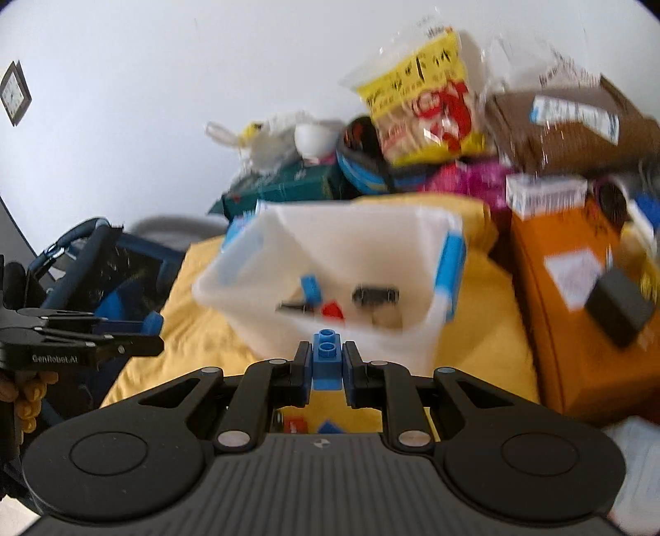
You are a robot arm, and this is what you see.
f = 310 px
Where in the image can you see a small blue two-stud plastic brick? Answer skip if you can't see it. Answer: (327, 363)
dist the spot at (185, 146) to the spot at (531, 88)? Answer: 902 mm
The spot at (392, 222) is how far from the spot at (185, 312)? Answer: Roughly 389 mm.
